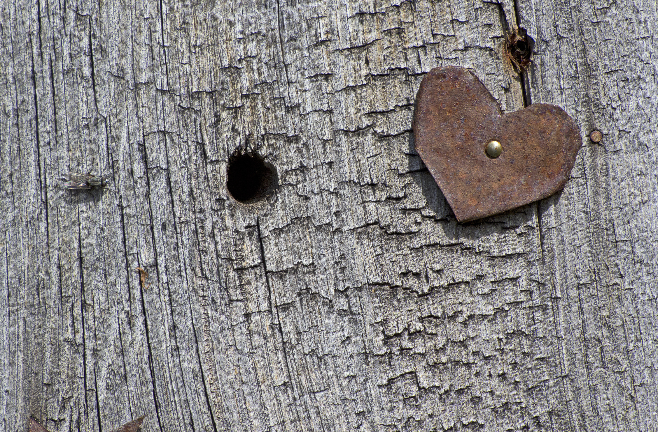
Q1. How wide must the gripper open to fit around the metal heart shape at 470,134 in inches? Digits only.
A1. 1.1

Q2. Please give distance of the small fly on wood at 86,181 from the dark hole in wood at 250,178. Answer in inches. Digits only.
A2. 1.1

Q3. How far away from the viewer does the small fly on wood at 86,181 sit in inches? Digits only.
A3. 3.1

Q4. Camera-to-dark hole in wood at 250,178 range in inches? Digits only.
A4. 3.6

